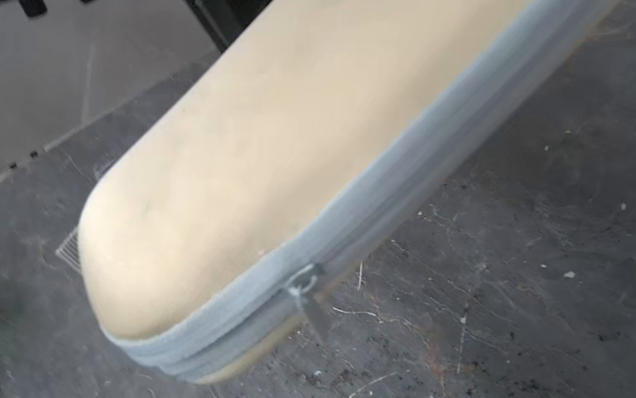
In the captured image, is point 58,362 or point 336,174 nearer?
point 336,174

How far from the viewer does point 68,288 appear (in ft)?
1.294

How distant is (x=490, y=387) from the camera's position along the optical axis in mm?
267

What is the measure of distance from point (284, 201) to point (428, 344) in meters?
0.227

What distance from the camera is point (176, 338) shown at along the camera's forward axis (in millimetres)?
99

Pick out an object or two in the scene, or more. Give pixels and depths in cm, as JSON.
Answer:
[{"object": "cream sleeve", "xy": [297, 134], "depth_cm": 11.0}]

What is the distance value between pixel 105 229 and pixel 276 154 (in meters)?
0.054

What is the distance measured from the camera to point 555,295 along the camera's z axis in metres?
0.297

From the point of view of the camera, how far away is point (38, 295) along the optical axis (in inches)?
15.66

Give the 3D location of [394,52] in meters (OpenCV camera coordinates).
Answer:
(0.018, -0.032, 0.110)

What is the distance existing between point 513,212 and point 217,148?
0.942 ft

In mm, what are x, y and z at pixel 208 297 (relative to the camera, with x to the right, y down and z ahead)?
(-26, 22, 100)

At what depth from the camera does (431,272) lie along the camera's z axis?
327 mm

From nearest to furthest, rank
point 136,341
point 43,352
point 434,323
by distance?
1. point 136,341
2. point 434,323
3. point 43,352

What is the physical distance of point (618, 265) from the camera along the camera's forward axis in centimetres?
30.2

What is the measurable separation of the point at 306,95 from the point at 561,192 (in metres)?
0.300

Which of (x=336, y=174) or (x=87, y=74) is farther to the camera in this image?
(x=87, y=74)

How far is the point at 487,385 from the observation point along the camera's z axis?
26.9 cm
